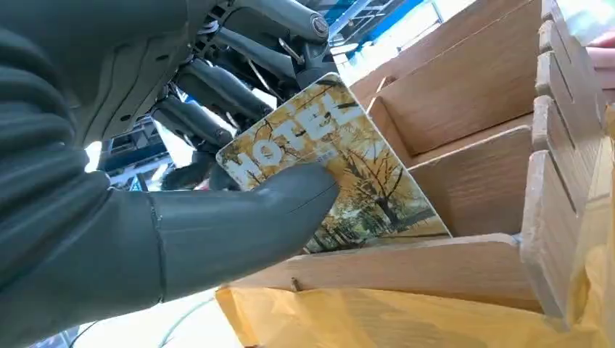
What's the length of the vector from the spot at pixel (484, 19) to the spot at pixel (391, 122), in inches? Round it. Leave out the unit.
3
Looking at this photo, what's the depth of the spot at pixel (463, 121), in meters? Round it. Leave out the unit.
0.19
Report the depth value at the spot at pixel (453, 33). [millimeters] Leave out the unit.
182
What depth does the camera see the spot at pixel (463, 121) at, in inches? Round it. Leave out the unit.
7
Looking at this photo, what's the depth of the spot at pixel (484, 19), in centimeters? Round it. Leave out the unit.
17
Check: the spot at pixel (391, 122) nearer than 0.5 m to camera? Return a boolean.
true
